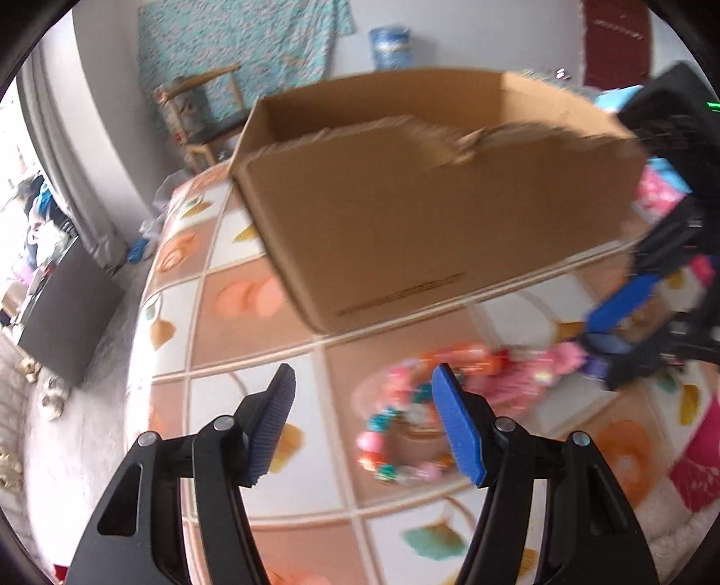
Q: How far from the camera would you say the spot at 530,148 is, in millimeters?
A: 95 millimeters.
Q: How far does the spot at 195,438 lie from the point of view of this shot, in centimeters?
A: 6.4 centimeters.
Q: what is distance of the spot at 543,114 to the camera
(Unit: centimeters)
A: 17.9 centimeters.
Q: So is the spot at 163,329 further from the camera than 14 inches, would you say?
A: No.
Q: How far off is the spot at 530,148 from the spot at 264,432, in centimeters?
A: 15.7 centimeters.
